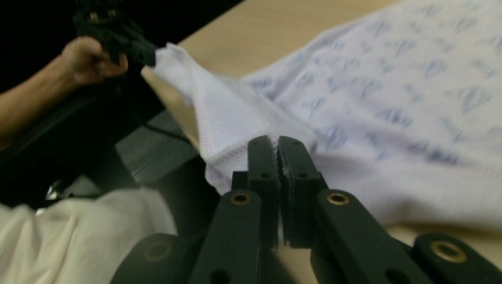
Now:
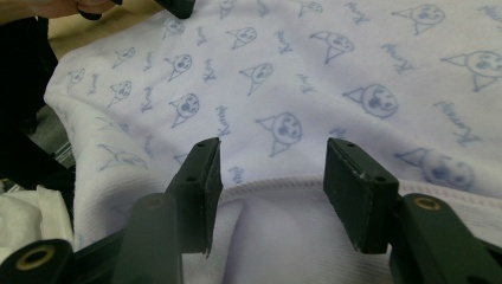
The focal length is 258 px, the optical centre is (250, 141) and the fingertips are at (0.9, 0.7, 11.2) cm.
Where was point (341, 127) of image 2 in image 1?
[373, 133]
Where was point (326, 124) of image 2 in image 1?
[363, 131]
